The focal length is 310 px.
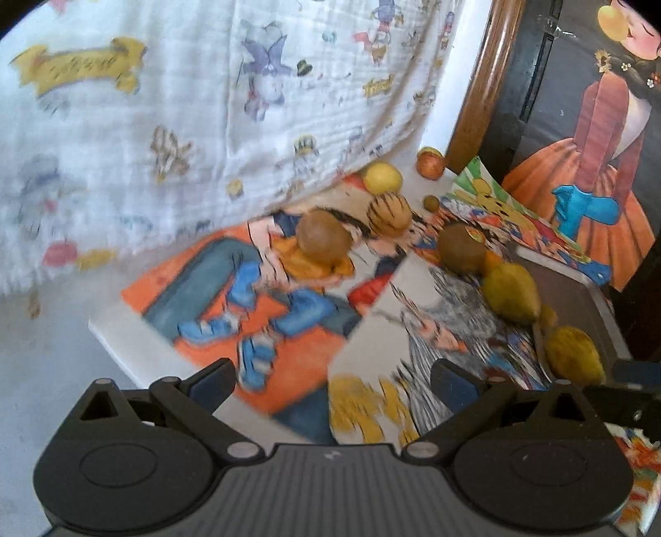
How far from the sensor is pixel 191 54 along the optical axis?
119 millimetres

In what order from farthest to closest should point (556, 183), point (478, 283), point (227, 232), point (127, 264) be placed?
point (556, 183) > point (478, 283) > point (227, 232) > point (127, 264)

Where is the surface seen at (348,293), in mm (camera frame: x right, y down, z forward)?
(14, 5, 258)

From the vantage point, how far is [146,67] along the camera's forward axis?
103mm

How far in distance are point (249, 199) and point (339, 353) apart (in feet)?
0.451

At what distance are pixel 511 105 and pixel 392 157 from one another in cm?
51.4

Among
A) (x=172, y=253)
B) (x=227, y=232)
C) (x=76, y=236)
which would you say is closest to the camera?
(x=76, y=236)

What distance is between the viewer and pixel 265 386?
6.70 inches

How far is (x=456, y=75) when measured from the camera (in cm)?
55.4

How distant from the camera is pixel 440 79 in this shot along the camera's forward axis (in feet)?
1.893

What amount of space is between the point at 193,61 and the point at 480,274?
0.346 m

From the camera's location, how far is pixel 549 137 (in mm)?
657

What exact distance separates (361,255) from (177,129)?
0.214m

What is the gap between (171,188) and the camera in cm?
16.4

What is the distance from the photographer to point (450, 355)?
225mm

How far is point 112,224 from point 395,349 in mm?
206

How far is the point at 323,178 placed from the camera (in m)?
0.325

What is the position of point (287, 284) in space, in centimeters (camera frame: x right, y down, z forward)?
(-3.6, -0.2, 24.3)

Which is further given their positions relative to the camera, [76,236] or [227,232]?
[227,232]

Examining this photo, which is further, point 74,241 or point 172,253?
point 172,253

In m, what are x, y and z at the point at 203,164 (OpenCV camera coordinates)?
(-0.083, -0.078, 0.172)

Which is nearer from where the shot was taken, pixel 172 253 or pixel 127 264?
pixel 127 264

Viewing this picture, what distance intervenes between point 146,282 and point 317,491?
204 mm
